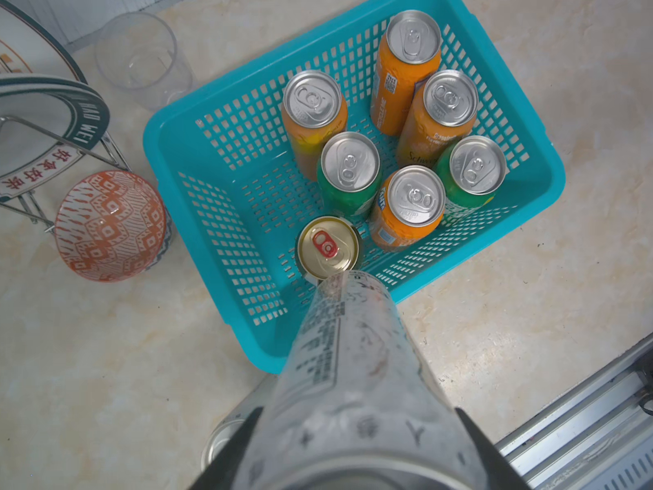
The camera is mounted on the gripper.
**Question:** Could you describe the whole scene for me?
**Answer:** A plastic basket holding several drink cans sits on a beige, marbled surface, seen from above. To the left are plates in a wire rack, a patterned bowl and a clear glass. A large, pale cylindrical object with dark lettering fills the bottom foreground, close to the camera.

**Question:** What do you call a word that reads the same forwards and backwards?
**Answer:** A palindrome

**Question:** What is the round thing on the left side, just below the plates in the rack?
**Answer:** It is a bowl with an orange-red and white pattern.

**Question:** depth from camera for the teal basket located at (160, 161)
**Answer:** 27.5cm

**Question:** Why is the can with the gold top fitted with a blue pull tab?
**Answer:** Its pull tab is actually red, not blue.

